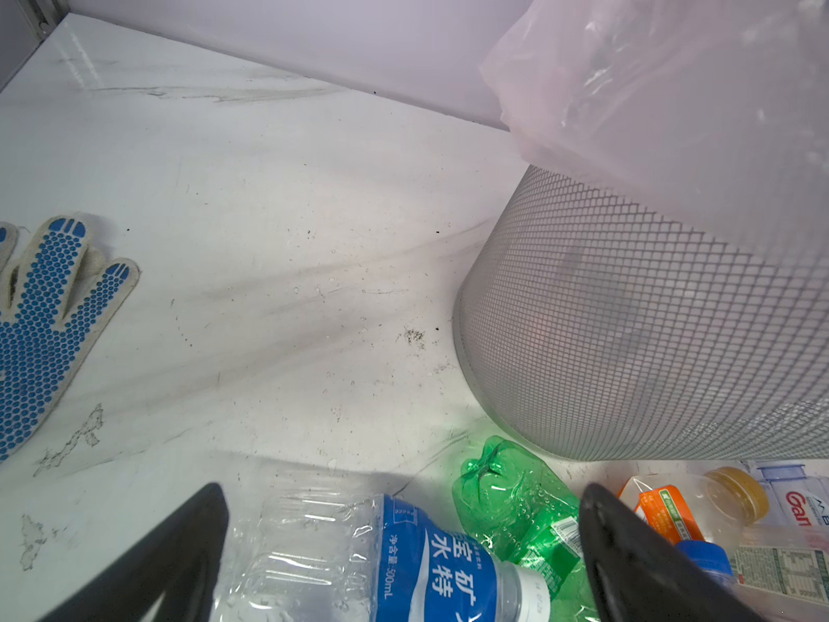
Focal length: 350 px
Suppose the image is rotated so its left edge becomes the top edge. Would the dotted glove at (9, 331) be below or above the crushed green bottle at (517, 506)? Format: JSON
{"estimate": "above"}

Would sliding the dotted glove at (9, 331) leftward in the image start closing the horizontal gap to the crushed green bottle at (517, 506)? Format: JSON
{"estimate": "no"}

